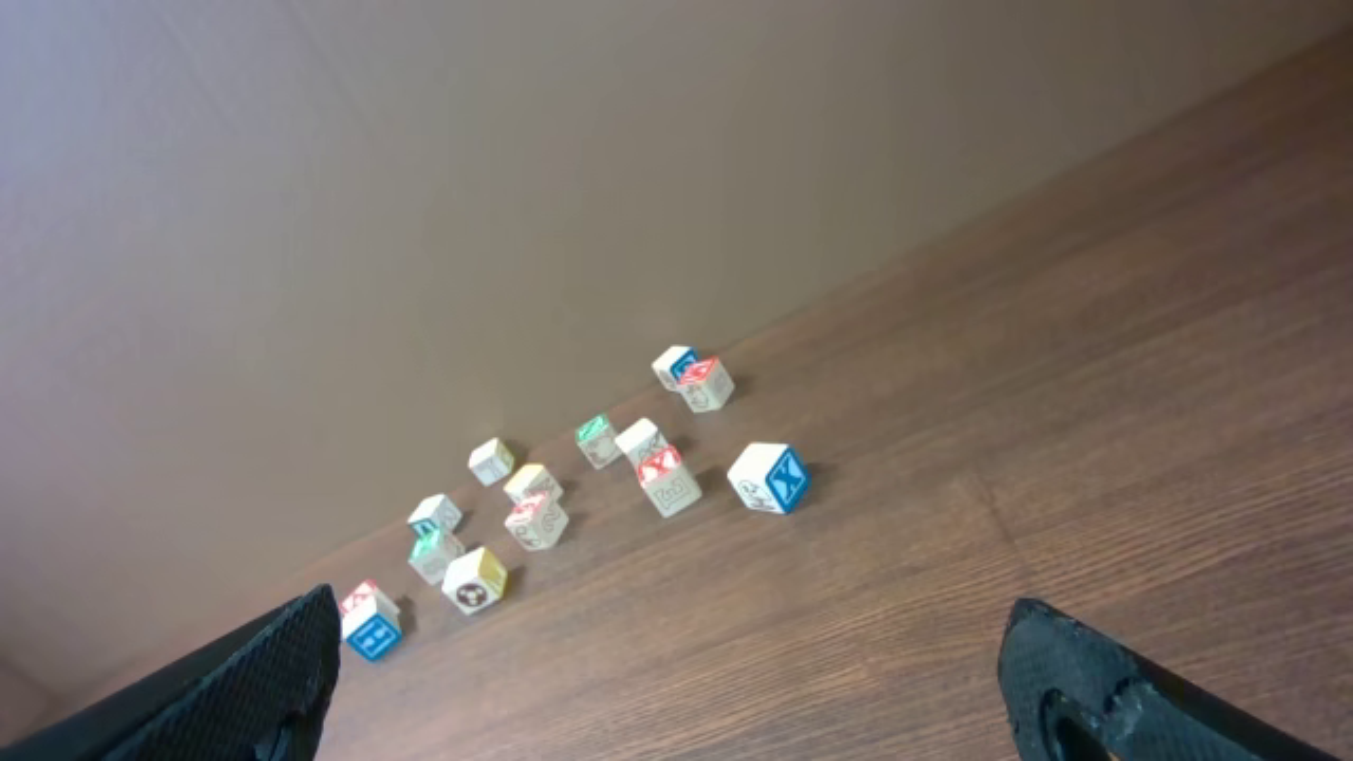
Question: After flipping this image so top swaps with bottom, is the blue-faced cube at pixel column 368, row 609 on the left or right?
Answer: left

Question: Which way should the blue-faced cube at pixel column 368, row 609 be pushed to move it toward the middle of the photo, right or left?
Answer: right

